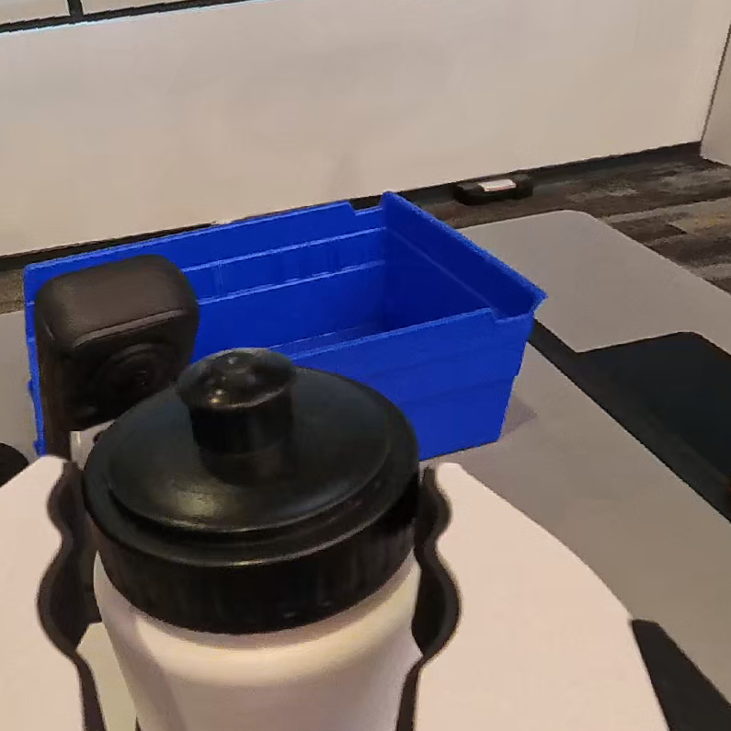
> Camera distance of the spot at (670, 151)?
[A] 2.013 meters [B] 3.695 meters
[B]
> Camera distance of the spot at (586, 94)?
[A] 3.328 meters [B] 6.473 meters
[A]
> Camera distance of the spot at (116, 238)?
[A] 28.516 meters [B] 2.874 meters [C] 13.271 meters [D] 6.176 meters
[B]
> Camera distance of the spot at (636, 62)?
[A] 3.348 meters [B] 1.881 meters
[A]
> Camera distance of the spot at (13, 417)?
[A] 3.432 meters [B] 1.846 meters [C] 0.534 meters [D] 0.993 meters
[C]
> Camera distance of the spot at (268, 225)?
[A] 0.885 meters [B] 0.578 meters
[B]
